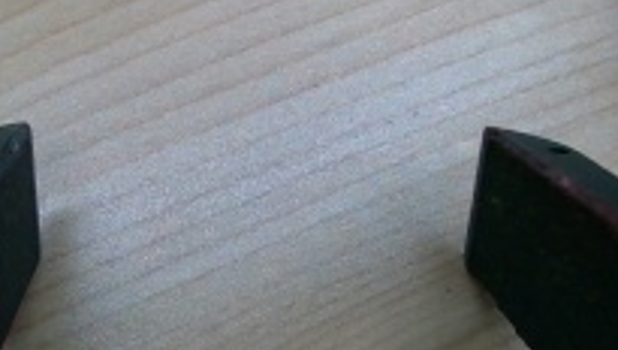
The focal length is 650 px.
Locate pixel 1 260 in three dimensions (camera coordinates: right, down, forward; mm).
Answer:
(-36, 10, 72)

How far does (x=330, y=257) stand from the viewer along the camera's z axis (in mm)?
108

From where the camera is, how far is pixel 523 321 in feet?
0.283

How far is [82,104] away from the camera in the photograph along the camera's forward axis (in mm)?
113

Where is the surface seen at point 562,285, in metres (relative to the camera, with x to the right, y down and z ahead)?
(0.028, 0.012, 0.079)

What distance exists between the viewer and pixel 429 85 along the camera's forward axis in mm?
126

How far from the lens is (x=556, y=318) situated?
0.266 feet

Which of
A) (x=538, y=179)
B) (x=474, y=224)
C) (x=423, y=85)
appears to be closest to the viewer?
(x=538, y=179)

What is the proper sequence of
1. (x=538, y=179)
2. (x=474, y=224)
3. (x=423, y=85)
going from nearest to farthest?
(x=538, y=179) < (x=474, y=224) < (x=423, y=85)

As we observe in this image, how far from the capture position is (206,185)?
0.110m

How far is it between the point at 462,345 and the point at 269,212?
0.117 ft

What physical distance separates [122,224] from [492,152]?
0.188 ft

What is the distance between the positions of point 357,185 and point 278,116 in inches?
0.73

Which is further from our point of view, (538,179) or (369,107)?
(369,107)

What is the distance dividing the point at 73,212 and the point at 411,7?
0.077 meters

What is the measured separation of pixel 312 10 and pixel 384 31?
0.015m

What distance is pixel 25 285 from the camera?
91 millimetres

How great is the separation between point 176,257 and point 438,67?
0.062 meters

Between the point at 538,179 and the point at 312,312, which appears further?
the point at 312,312

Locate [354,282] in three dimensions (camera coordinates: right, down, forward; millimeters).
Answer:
(7, 17, 107)

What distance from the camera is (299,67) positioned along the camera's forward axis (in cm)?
12.3

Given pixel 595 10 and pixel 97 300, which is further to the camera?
pixel 595 10

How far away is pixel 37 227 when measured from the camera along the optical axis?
95 millimetres
